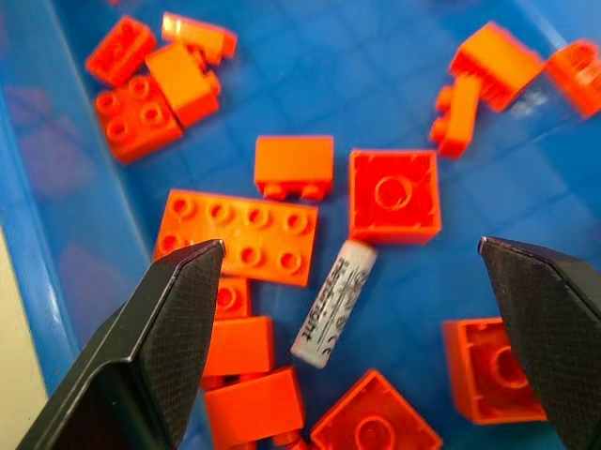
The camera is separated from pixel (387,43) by 7.0 in.
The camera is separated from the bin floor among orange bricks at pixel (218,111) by 6.7 in.
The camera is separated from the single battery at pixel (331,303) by 5.2 in.
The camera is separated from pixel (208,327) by 3.5 in.
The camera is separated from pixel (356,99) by 6.7 in.
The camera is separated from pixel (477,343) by 4.6 in.
